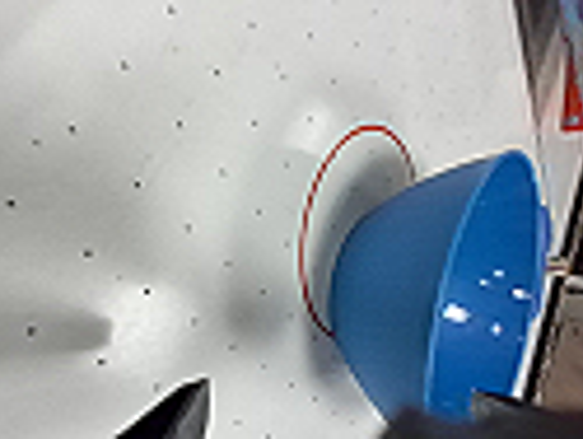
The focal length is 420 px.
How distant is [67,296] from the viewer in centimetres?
12.0

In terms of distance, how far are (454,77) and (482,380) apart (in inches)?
8.01

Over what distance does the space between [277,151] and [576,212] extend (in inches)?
28.30

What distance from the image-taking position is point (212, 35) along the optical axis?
147mm

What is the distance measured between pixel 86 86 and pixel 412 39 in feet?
0.660

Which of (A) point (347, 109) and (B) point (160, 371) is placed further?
(A) point (347, 109)

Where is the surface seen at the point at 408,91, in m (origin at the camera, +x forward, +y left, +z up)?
(0.259, -0.070, 0.077)

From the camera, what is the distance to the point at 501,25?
0.367 metres

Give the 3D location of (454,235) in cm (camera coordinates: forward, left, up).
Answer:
(15.8, -5.9, -0.6)

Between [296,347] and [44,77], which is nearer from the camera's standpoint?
[44,77]

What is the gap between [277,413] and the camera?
20.1 centimetres

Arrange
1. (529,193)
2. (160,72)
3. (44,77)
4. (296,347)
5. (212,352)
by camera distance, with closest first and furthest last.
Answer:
(44,77) < (160,72) < (212,352) < (296,347) < (529,193)

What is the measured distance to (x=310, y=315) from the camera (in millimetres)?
211

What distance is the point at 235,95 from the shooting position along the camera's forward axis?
0.159 metres

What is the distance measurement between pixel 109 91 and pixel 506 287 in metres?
0.251

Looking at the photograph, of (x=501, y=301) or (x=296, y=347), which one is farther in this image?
(x=501, y=301)

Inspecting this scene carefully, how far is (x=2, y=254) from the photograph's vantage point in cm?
10.7

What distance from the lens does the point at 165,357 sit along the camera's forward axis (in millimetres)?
149

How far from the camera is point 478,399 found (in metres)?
0.112

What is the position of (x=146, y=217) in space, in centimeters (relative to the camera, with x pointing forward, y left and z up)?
(13.6, 4.7, 0.1)

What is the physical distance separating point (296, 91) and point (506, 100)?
29.7cm

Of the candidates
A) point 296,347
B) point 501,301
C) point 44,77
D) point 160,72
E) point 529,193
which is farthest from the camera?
point 501,301
